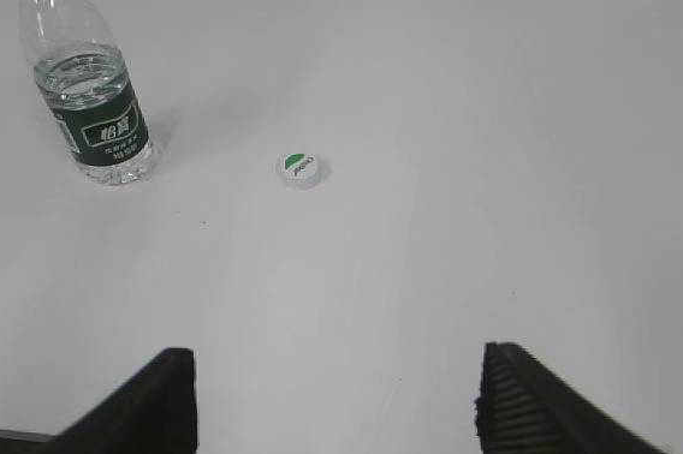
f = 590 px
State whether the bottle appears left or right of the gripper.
Left
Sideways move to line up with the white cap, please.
25mm left
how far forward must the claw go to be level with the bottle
299mm
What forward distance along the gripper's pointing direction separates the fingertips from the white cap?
344mm
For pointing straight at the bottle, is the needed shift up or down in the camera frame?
Up
